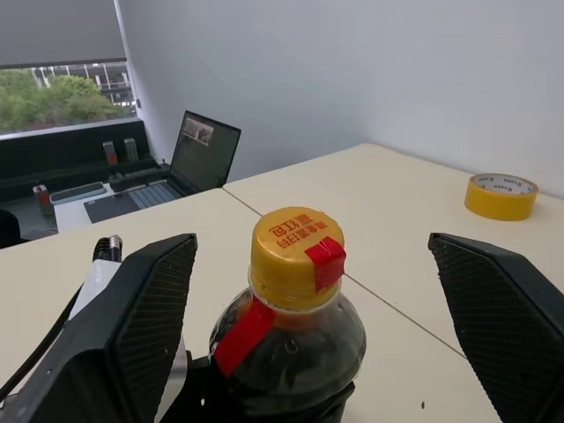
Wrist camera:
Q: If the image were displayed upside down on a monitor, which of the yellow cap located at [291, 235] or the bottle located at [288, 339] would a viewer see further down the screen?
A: the yellow cap
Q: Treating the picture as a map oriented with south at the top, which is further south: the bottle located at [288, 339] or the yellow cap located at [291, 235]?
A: the yellow cap
